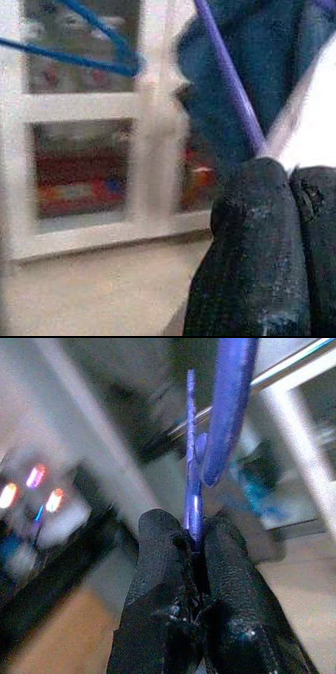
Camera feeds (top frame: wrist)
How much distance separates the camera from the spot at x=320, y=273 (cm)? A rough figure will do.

About 6 cm.

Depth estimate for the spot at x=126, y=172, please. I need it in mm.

About 1231 mm.

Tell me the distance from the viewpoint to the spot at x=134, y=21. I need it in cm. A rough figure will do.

About 104 cm.

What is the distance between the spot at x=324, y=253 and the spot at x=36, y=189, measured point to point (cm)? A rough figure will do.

About 119 cm.

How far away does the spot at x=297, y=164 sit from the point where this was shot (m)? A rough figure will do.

About 0.10 m.

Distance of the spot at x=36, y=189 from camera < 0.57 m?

Nope.

